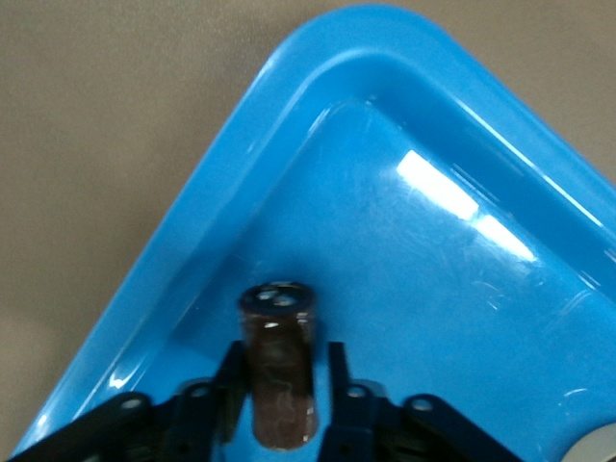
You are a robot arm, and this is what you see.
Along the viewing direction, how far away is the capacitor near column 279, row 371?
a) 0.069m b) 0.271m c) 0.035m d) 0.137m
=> d)
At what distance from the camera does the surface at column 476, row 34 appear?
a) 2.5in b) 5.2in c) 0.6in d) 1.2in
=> b)
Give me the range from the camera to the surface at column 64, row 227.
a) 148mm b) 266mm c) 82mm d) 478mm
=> a)
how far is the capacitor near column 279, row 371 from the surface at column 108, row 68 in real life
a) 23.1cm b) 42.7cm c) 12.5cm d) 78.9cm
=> c)
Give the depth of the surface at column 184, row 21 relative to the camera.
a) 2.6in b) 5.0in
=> b)
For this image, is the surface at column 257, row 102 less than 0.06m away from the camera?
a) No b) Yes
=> a)
